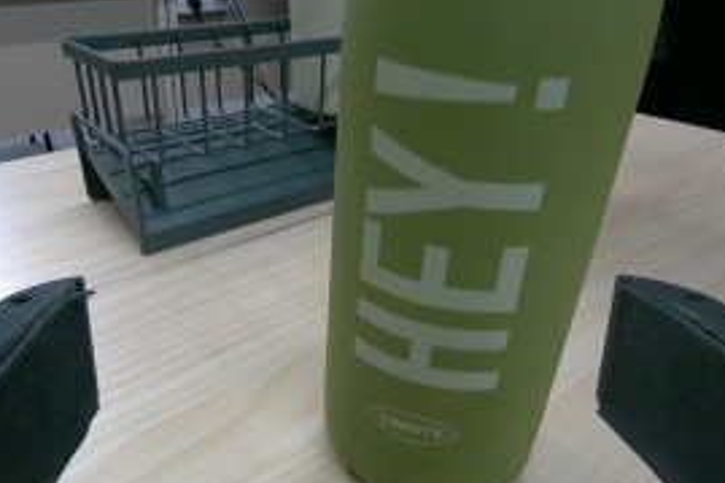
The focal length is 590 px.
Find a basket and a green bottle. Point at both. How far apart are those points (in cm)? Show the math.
Basket: at (195, 184), depth ~ 35.4 cm
Green bottle: at (502, 22), depth ~ 10.7 cm
Offset in the image plane ~ 10.1 cm
Depth offset = 35.4 - 10.7 = 24.7 cm
Straight-line distance = sqrt(offset in the image plane**2 + depth offset**2) = sqrt(10.1**2 + 24.7**2) = 26.7 cm
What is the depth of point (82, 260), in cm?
31.9
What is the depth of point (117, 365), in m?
0.241
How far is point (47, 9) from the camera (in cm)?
142.0
